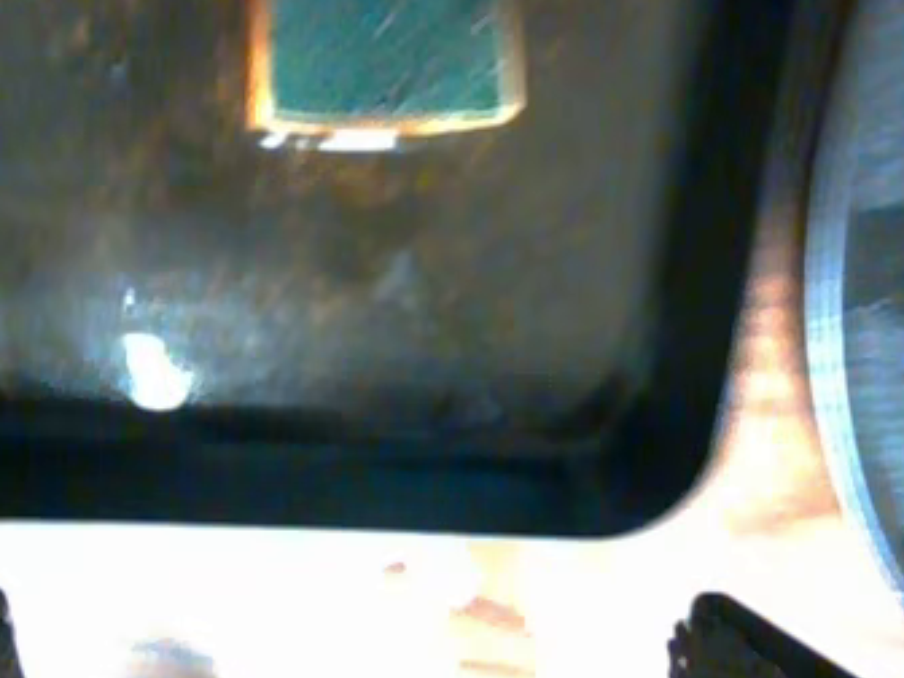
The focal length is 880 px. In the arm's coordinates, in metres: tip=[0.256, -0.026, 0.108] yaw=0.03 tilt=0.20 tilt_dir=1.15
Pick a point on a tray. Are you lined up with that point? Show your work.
Tray: pixel (429, 313)
Where the gripper would land: (301, 333)
Offset right in the image ≈ 0.030 m
Offset up in the image ≈ 0.004 m
Image right, in the arm's axes = (cos(yaw), sin(yaw)) = (cos(0.03), sin(0.03)) = (1.000, 0.030)
Image up, in the arm's axes = (-sin(yaw), cos(yaw)) = (-0.030, 1.000)
Move = offset right × image right + offset up × image up = 0.030 × (1.000, 0.030) + 0.004 × (-0.030, 1.000) = (0.030, 0.005) m
New position = tip + move = (0.256, -0.026) + (0.030, 0.005) = (0.286, -0.021) m
Length of the move = √(0.030² + 0.005²) = 0.030 m
Lined up (within 0.02 m)? 0.030 ≥ 0.02, so no
